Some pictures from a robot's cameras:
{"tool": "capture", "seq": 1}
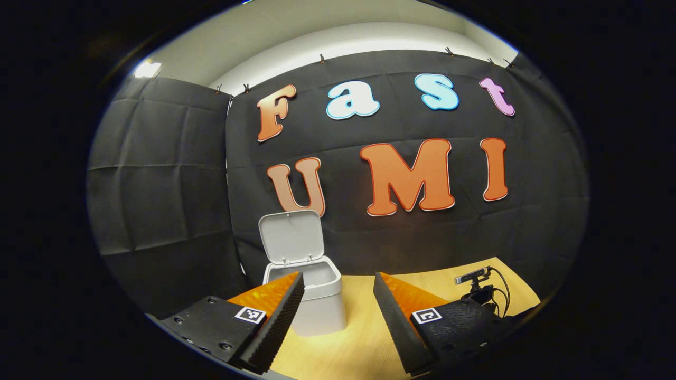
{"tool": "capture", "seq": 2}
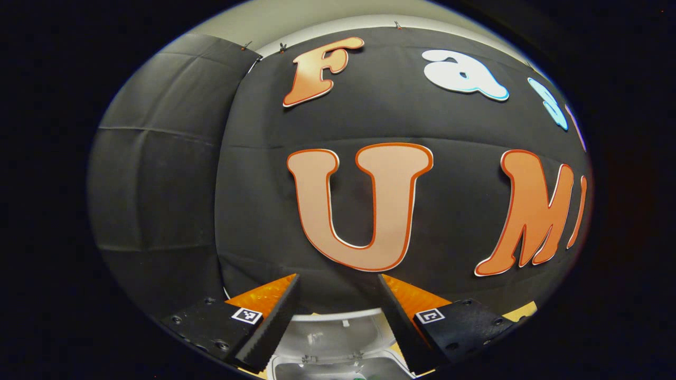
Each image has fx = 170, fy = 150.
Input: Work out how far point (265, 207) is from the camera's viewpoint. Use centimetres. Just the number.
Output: 49.7
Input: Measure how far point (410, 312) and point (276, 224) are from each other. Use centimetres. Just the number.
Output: 47.1
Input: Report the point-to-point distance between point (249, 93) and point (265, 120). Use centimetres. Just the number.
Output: 26.4
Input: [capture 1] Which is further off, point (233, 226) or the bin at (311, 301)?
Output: point (233, 226)
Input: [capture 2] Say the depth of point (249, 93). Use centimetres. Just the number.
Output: 57.2
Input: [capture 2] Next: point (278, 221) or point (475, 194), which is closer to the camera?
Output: point (475, 194)
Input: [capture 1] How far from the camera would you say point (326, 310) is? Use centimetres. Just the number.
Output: 40.7
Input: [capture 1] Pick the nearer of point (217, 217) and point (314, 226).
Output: point (314, 226)
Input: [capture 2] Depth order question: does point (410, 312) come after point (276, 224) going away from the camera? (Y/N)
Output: N
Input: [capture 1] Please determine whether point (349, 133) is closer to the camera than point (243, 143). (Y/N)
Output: Y
